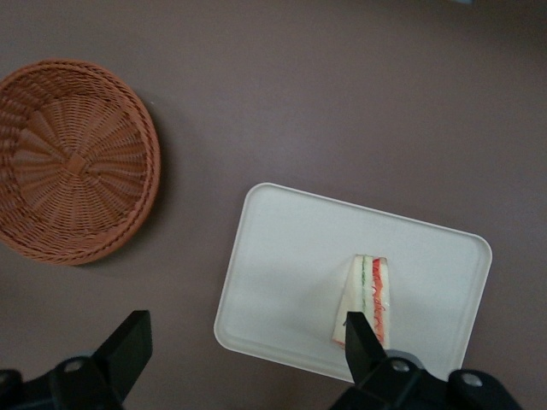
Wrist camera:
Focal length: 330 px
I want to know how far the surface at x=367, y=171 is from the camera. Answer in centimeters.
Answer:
50.1 cm or so.
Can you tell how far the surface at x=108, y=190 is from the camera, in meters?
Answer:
Roughly 0.506 m from the viewpoint.
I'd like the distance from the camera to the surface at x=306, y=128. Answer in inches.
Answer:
About 19.8 in.
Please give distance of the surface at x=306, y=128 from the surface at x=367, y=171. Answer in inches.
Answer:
~4.5 in
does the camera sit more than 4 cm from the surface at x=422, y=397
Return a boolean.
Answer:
True
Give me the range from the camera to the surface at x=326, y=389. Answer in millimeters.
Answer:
Roughly 515 mm.
